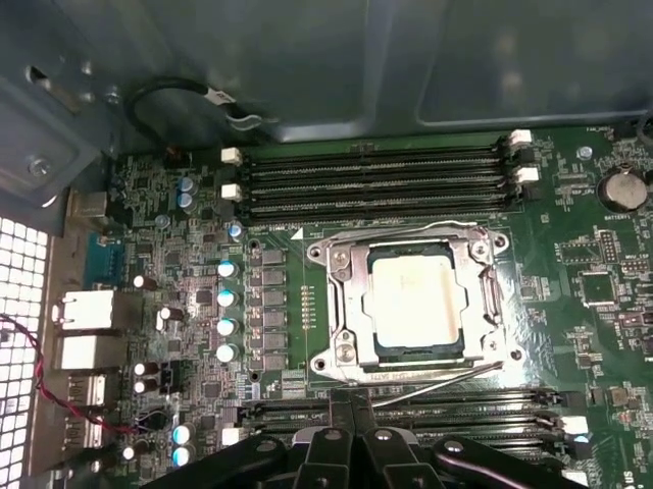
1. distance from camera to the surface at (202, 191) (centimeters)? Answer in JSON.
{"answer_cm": 22.0}
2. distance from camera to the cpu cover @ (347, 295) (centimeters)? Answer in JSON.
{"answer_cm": 19.7}
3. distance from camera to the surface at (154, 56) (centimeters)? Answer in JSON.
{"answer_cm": 15.8}
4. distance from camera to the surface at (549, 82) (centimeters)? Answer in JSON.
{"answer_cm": 18.3}
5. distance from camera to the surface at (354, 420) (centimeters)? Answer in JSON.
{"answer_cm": 12.9}
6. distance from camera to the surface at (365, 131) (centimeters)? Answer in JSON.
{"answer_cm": 22.0}
